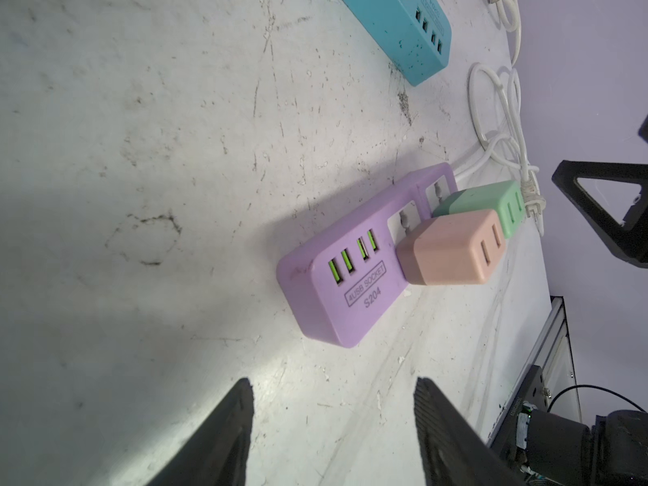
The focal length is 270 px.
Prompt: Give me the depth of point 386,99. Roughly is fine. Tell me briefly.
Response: Looks like 22 centimeters.

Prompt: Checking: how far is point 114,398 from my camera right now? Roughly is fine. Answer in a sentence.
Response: I'd estimate 11 centimeters.

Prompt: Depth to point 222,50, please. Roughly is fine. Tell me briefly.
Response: Approximately 14 centimeters.

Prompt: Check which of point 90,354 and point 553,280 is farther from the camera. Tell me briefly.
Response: Looks like point 553,280.

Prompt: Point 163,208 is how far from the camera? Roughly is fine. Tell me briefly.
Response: Looks like 12 centimeters.

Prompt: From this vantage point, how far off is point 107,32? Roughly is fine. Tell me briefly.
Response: Looks like 11 centimeters.

